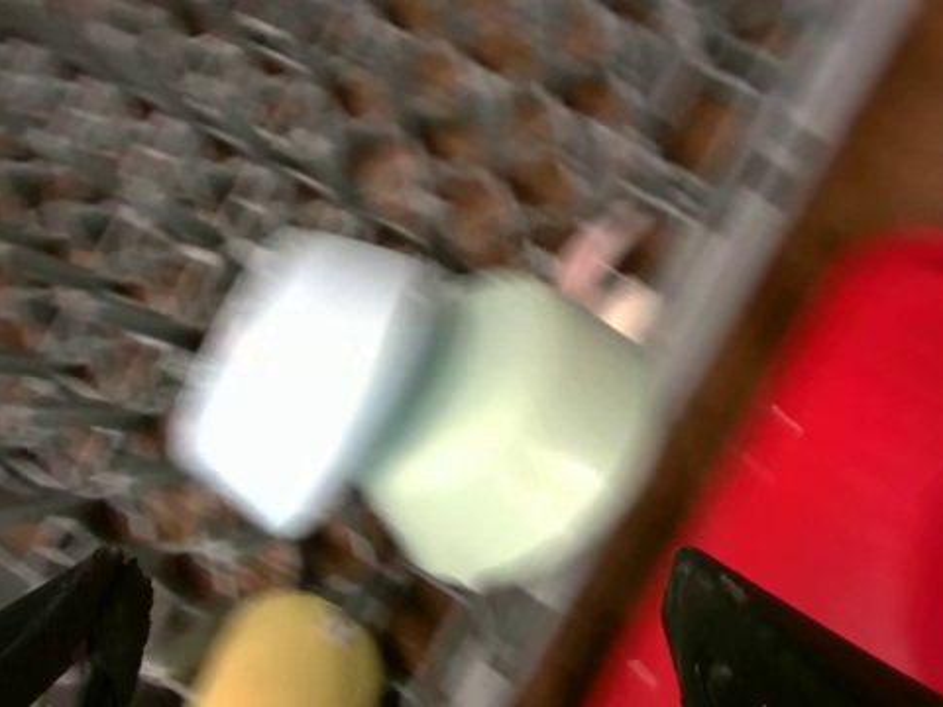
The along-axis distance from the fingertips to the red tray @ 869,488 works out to 6.7 inches.
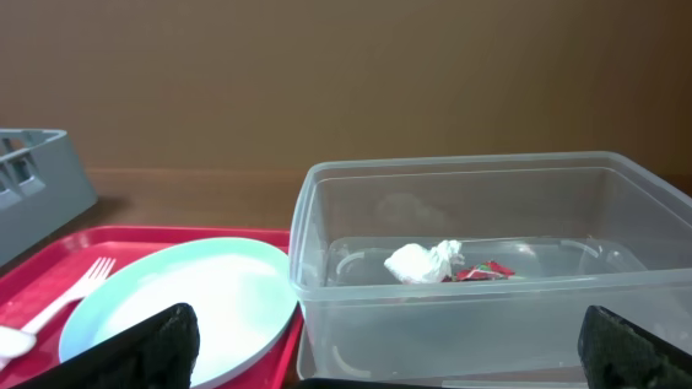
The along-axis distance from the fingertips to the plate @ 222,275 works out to 9.4 inches.
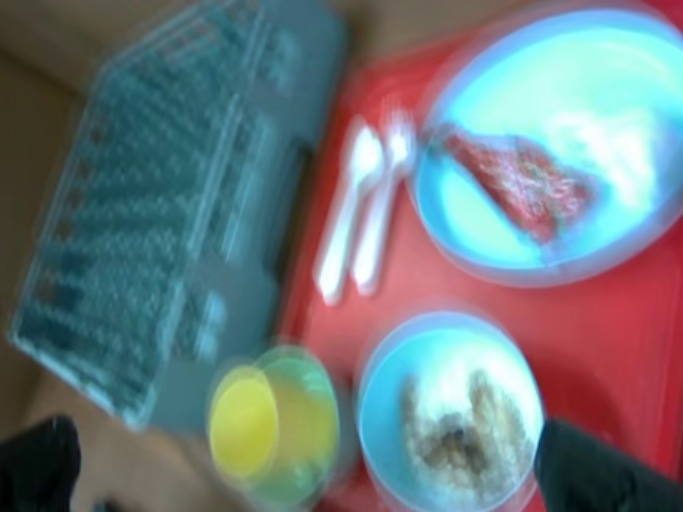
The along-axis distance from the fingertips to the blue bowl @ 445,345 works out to 7.9 inches.
